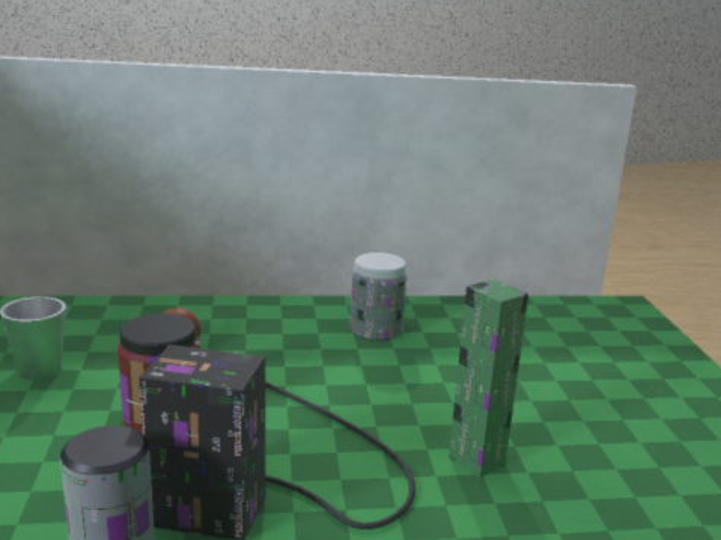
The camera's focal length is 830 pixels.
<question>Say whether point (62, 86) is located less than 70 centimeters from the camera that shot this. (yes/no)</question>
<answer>No</answer>
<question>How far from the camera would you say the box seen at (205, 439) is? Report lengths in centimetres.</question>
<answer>70.8 centimeters</answer>
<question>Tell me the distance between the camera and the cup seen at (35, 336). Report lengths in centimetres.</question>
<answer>97.0 centimeters</answer>
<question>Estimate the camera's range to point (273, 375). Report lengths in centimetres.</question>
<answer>103.2 centimeters</answer>
